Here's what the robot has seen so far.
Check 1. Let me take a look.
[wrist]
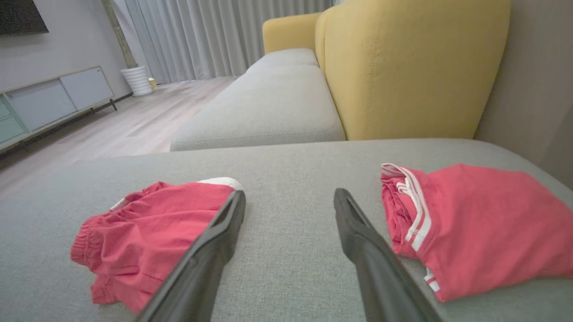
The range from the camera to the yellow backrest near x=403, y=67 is 47.0 centimeters.
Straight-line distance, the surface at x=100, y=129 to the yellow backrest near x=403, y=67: 252.3 centimeters.
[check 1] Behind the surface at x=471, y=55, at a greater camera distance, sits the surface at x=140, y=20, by 274.8 centimeters.
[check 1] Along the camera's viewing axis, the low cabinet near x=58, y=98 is 189.6 centimeters out.
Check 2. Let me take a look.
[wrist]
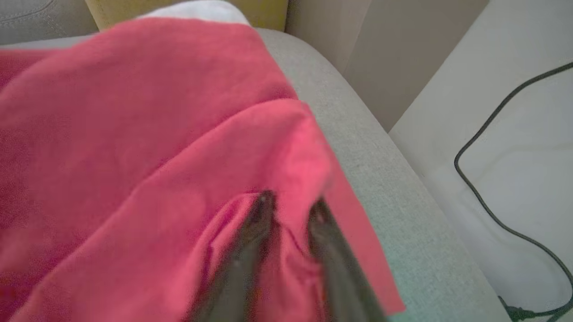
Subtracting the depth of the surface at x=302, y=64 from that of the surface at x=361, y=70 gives 7.7 centimeters.
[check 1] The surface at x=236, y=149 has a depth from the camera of 50.7 centimeters.
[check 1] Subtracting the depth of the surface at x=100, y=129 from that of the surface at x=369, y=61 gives -150.8 centimeters.
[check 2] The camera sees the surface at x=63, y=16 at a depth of 31.0 centimeters.
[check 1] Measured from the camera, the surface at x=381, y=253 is 7.1 centimeters away.
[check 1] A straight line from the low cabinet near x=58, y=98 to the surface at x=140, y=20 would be 211.2 centimeters long.
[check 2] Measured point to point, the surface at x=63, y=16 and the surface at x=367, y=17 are 44.6 centimeters apart.
